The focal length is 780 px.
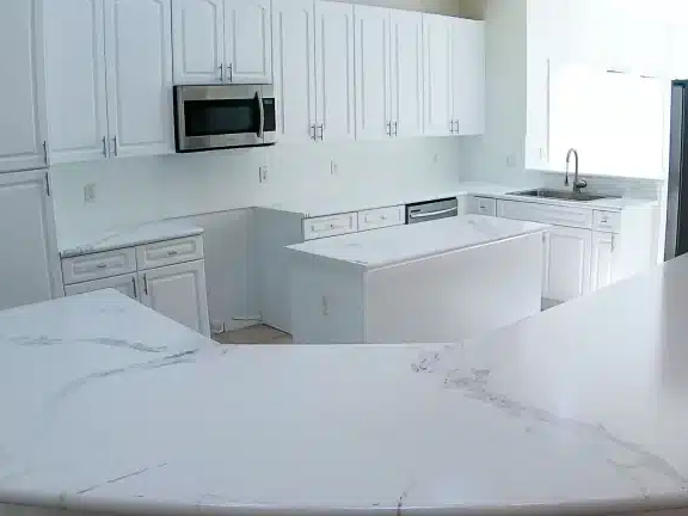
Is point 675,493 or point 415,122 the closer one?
point 675,493

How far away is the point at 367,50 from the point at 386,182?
3.83ft

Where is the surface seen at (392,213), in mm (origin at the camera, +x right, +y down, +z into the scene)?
(355, -328, 5740)

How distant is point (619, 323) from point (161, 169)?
363 cm

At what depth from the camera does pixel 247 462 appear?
57.0 inches

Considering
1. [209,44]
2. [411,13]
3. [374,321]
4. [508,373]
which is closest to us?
[508,373]

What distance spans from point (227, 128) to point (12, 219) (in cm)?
153

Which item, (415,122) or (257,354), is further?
(415,122)

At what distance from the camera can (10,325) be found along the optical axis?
2.46 metres

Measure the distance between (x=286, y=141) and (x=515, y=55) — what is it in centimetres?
228

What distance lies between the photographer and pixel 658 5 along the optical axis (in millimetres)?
5753

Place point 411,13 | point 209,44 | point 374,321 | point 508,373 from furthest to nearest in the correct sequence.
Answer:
point 411,13, point 209,44, point 374,321, point 508,373

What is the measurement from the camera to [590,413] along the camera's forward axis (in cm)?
164

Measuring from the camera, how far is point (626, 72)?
235 inches

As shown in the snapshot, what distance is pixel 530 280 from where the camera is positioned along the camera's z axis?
16.1ft

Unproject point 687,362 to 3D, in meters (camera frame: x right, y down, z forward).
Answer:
(0.88, 0.27, 1.97)

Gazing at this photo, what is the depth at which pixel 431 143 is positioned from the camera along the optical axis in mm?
6872

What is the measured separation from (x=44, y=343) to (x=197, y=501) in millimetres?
1132

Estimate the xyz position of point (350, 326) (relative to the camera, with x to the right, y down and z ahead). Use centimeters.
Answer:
(3, 34, 386)

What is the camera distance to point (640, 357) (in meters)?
2.00

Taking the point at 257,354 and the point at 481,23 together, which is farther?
the point at 481,23

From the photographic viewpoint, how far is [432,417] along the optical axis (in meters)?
1.64

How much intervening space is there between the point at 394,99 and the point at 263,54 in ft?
4.06
